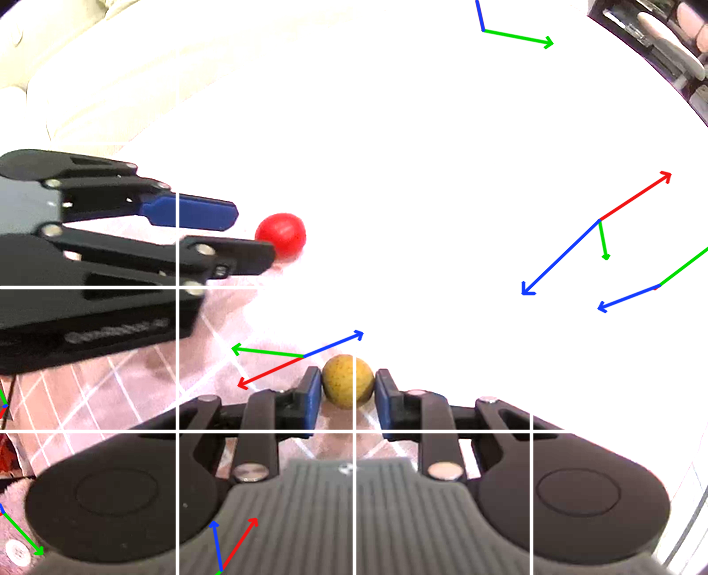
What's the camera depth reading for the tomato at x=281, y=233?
The tomato at x=281, y=233 sits about 0.183 meters away.
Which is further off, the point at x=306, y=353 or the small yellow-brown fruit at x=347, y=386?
The farther one is the point at x=306, y=353.
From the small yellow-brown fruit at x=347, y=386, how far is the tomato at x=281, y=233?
It comes to 0.094 meters.
